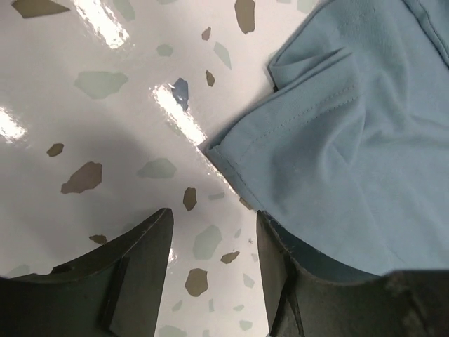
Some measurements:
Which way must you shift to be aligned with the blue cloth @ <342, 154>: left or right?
right
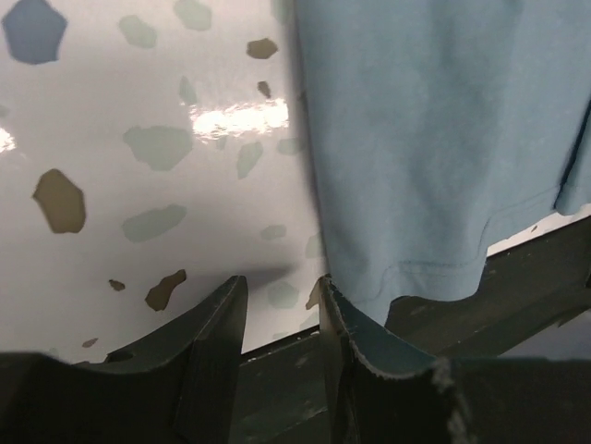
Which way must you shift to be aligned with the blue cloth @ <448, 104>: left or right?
right
